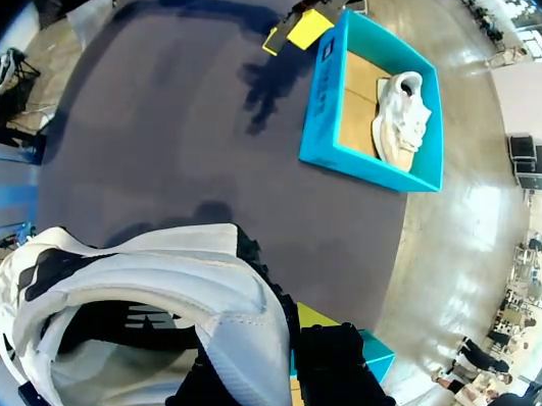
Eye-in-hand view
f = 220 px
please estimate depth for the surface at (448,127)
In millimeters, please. 1671 mm.
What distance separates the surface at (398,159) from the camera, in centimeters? 42.2 cm.
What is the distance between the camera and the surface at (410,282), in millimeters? 1562 mm.
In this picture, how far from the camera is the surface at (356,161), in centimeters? 34.4 cm.
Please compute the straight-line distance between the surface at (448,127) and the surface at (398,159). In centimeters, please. 222.1 cm.
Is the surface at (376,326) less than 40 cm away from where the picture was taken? No.
